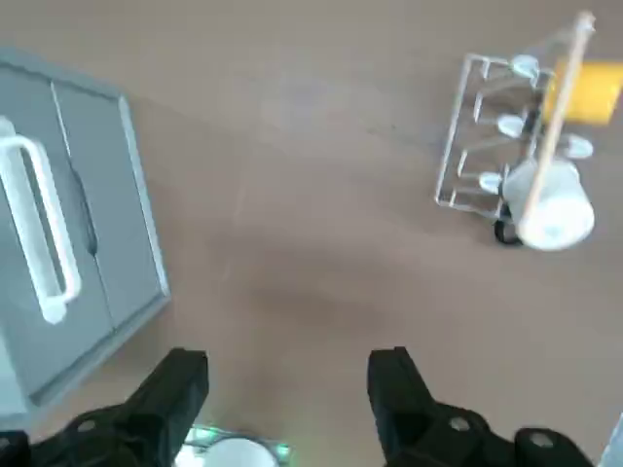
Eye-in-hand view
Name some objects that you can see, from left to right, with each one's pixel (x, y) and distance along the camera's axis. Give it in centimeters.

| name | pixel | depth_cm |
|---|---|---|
| gray cabinet | [82, 271] | 44.3 |
| white bucket | [562, 217] | 46.2 |
| wooden stick | [583, 30] | 39.9 |
| yellow box | [595, 95] | 43.4 |

